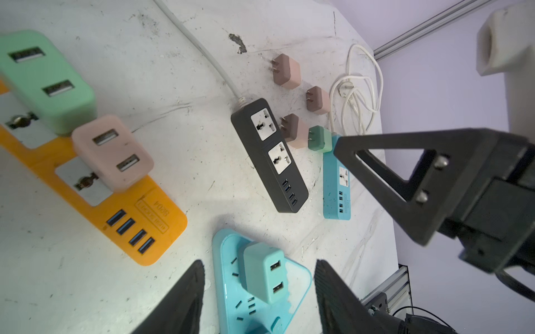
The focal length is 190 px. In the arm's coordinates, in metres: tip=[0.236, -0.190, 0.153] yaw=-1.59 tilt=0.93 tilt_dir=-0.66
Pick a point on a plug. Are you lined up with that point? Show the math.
Plug: pixel (106, 146)
Where the gripper would land if it went straight down: (178, 241)
Offset right in the image: about -0.069 m
Offset up in the image: about 0.064 m
Image right, in the arm's axes = (cos(yaw), sin(yaw)) = (cos(-1.59), sin(-1.59)) = (-0.019, -1.000)
Image up, in the arm's axes = (-sin(yaw), cos(yaw)) = (1.000, -0.019)
Move = offset right * image right + offset up * image up = -0.069 * (-0.019, -1.000) + 0.064 * (1.000, -0.019) = (0.065, 0.068) m
Goal = tip + move = (0.236, -0.190) + (0.065, 0.068) = (0.301, -0.122) m
Distance to move = sqrt(0.065^2 + 0.068^2) = 0.094 m
Lined up (within 0.02 m)? 0.094 >= 0.02, so no
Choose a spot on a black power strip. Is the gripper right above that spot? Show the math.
Black power strip: pixel (253, 120)
Where the gripper would land if it went straight down: (178, 241)
Offset right in the image: about 0.069 m
Offset up in the image: about 0.137 m
Image right, in the arm's axes = (cos(yaw), sin(yaw)) = (cos(-1.59), sin(-1.59)) = (-0.019, -1.000)
Image up, in the arm's axes = (-sin(yaw), cos(yaw)) = (1.000, -0.019)
Move = offset right * image right + offset up * image up = 0.069 * (-0.019, -1.000) + 0.137 * (1.000, -0.019) = (0.136, -0.072) m
Goal = tip + move = (0.236, -0.190) + (0.136, -0.072) = (0.372, -0.262) m
Distance to move = sqrt(0.136^2 + (-0.072)^2) = 0.154 m
Lined up (within 0.02 m)? 0.154 >= 0.02, so no
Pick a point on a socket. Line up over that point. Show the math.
Socket: pixel (337, 190)
Where the gripper would land if it went straight down: (178, 241)
Offset right in the image: about 0.269 m
Offset up in the image: about 0.064 m
Image right, in the arm's axes = (cos(yaw), sin(yaw)) = (cos(-1.59), sin(-1.59)) = (-0.019, -1.000)
Image up, in the arm's axes = (-sin(yaw), cos(yaw)) = (1.000, -0.019)
Move = offset right * image right + offset up * image up = 0.269 * (-0.019, -1.000) + 0.064 * (1.000, -0.019) = (0.059, -0.270) m
Goal = tip + move = (0.236, -0.190) + (0.059, -0.270) = (0.295, -0.460) m
Distance to move = sqrt(0.059^2 + (-0.270)^2) = 0.276 m
Lined up to begin with (within 0.02 m)? 0.276 >= 0.02, so no
